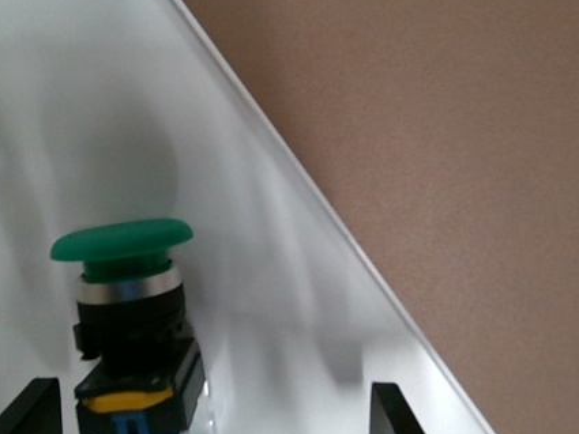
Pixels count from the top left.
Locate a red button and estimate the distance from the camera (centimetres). Not visible
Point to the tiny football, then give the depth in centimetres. Not in the image
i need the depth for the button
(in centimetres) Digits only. 13.5
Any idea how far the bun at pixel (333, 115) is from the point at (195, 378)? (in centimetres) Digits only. Not in the image
